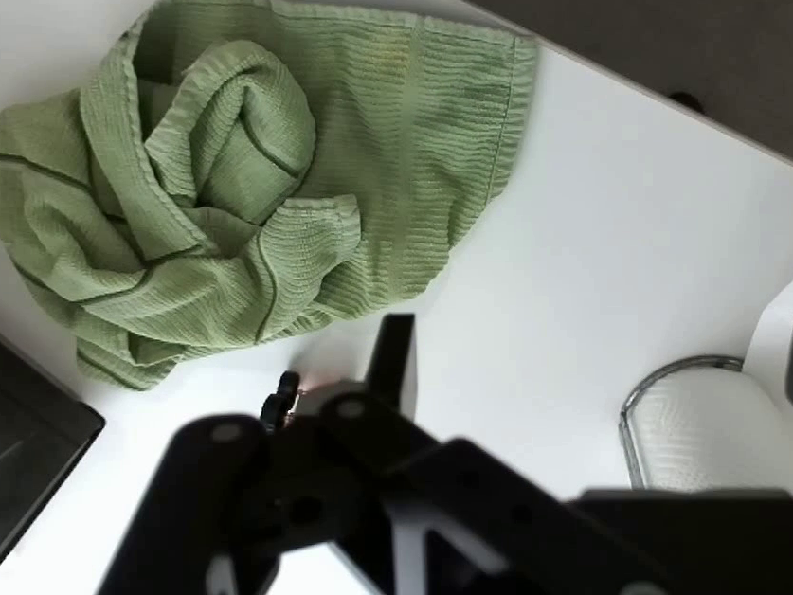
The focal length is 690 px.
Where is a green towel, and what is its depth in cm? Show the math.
Pixel: (228, 198)
Endpoints: (48, 312), (466, 25)
Span in the image = sqrt((466 - 48)^2 + (312 - 25)^2) = 507 px
True span ≈ 31.7 cm
Depth = focal length * true span / span in the image = 690 * 31.7 / 507 = 43.1 cm
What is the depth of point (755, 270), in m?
0.464
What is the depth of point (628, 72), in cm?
116.7
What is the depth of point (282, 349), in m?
0.505
